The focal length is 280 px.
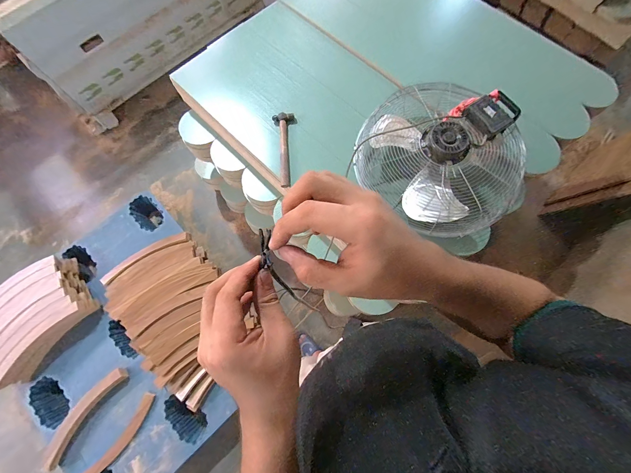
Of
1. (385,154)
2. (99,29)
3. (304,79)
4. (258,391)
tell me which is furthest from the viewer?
(99,29)

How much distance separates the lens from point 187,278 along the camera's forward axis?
1314 millimetres

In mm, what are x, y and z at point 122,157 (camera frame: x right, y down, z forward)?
(-1187, -483, 1701)

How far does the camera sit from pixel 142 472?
1.158 metres

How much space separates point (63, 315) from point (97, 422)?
49.7 centimetres

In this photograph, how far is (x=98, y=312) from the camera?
4.303 ft

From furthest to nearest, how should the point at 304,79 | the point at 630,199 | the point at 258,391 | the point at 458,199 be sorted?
the point at 630,199
the point at 304,79
the point at 458,199
the point at 258,391

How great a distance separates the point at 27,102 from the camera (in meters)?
1.574

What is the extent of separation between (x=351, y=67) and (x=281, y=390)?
3.742 feet

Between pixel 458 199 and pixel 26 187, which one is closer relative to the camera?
pixel 458 199

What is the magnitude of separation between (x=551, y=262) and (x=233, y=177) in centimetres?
151.8

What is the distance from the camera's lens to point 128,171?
1702 millimetres

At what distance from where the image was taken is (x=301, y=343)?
55.12 inches

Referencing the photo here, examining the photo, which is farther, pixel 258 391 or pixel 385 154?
pixel 385 154

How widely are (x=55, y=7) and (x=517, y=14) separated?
258.6 centimetres

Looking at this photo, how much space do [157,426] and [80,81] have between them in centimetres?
174.9

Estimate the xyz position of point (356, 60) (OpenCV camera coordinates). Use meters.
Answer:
(0.157, -0.669, 1.053)

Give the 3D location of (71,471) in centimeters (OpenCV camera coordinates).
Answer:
(-106.9, 103.1, 121.3)

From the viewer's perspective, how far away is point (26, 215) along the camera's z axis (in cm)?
170.8

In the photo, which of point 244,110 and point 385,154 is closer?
point 385,154

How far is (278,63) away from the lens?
3.584ft

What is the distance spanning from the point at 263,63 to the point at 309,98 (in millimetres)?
293

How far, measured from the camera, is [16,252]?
4.990 feet
